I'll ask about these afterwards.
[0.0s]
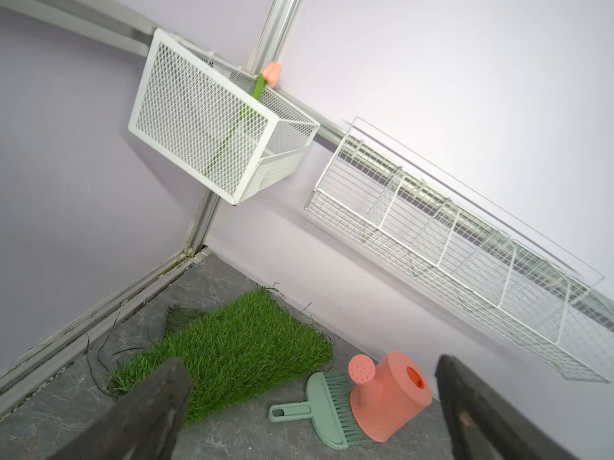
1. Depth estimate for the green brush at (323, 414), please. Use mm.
Maybe 453 mm.
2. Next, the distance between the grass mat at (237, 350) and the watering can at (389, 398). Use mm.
It comes to 268 mm.
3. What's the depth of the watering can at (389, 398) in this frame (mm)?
Close to 446 mm.
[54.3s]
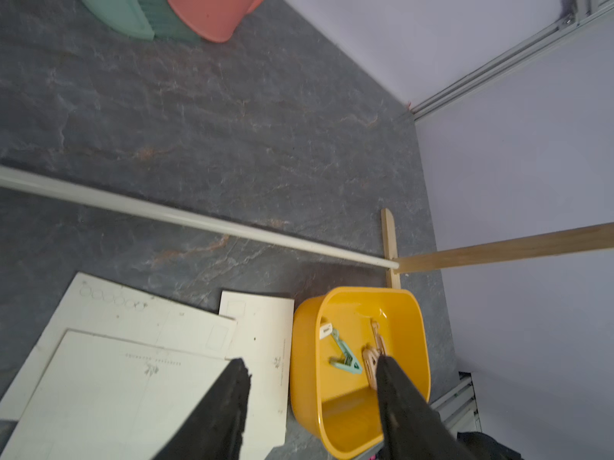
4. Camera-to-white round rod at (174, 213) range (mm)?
About 247 mm.
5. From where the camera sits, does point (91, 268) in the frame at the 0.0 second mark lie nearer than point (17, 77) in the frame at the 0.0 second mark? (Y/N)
N
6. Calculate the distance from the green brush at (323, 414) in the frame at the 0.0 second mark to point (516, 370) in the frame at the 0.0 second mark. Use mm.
approx 515 mm
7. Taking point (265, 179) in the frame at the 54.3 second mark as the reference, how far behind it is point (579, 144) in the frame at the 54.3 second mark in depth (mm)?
197 mm.
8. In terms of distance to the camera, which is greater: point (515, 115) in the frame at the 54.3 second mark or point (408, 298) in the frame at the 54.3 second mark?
It's point (515, 115) in the frame at the 54.3 second mark.
